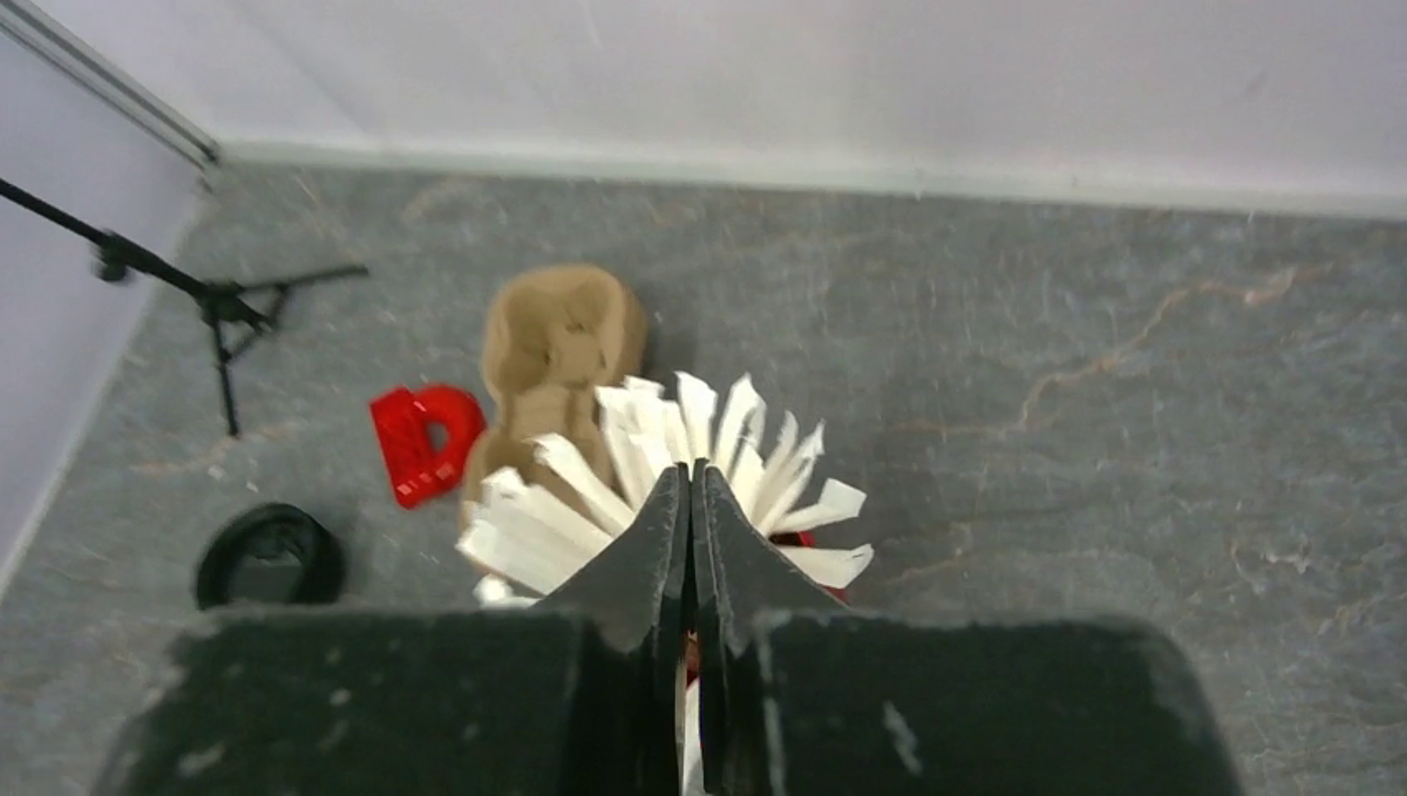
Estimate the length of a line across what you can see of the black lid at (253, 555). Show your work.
Real span ≈ 9.7 cm
Opposite edges: (204, 558), (340, 550)
Span in the image = √((340 - 204)² + (558 - 550)²) = 136 px
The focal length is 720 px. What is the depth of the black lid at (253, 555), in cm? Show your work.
Distance from the camera = focal length × real span / span in the image = 720 × 9.7 / 136 = 51.4 cm
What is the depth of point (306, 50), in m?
0.609
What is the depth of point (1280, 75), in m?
0.401
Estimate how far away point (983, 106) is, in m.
0.477
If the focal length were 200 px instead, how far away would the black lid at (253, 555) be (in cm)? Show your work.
Distance from the camera = focal length × real span / span in the image = 200 × 9.7 / 136 = 14.3 cm
